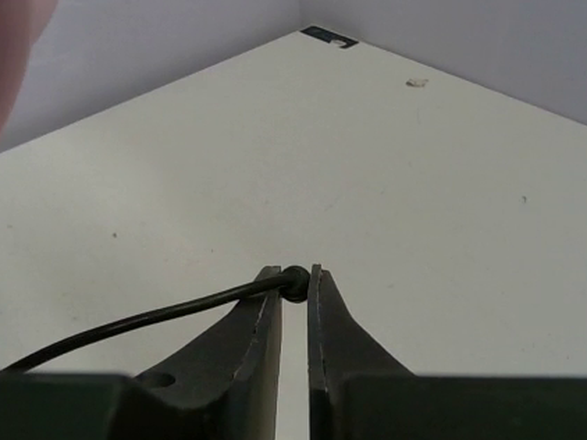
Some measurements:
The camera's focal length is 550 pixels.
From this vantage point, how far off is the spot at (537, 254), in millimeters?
Approx. 474 mm
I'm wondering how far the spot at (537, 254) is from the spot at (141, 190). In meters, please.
Approx. 0.409 m
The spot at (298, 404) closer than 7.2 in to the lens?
No
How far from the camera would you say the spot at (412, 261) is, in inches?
Approx. 19.0 in
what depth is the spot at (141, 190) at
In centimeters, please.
Approx. 60.3 cm
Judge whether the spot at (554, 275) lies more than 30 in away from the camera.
No
